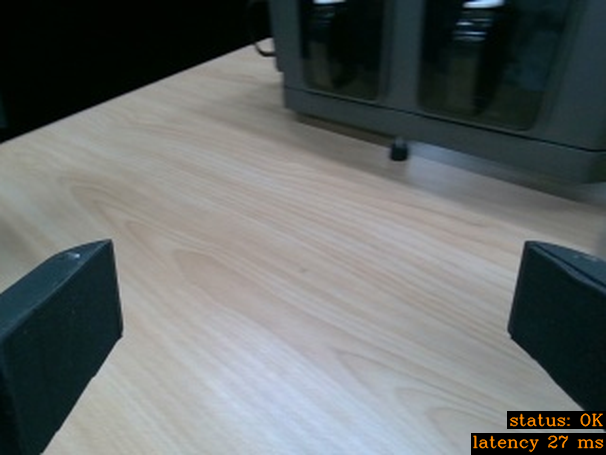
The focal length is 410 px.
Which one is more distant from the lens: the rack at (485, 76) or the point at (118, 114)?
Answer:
point at (118, 114)
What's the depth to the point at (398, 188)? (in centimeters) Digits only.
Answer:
29.8
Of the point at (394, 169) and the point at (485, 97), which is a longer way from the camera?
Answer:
point at (394, 169)
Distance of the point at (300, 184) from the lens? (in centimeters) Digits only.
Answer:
31.4
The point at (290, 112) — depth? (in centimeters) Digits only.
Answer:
43.0
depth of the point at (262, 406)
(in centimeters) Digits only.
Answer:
17.1
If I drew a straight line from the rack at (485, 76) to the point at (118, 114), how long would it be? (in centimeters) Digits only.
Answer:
41.2
